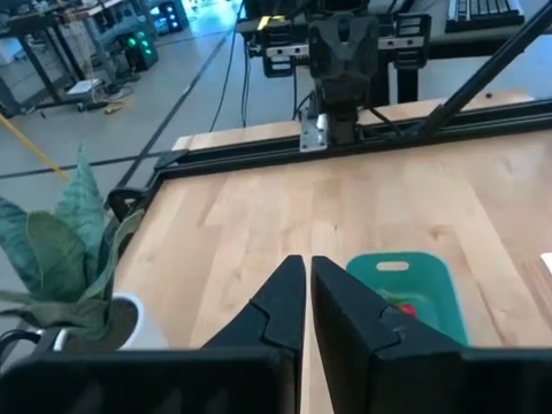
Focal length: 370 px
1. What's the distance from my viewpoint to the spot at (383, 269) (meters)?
About 0.42 meters
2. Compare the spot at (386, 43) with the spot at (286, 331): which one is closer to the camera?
The spot at (286, 331)
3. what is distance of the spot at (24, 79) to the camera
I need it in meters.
About 4.76 meters
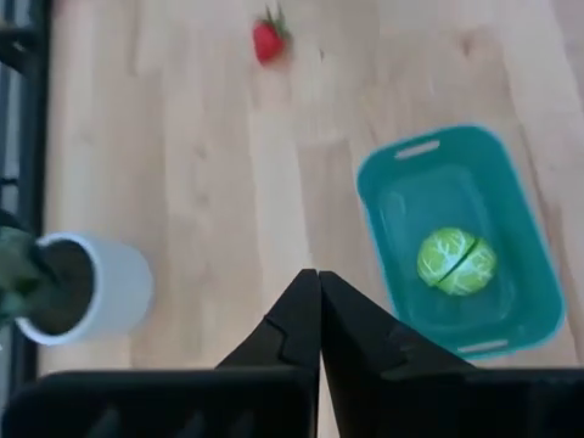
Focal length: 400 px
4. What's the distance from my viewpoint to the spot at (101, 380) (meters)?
About 0.03 meters
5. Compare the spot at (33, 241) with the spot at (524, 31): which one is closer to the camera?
The spot at (33, 241)
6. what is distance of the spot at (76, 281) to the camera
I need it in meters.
About 0.33 meters
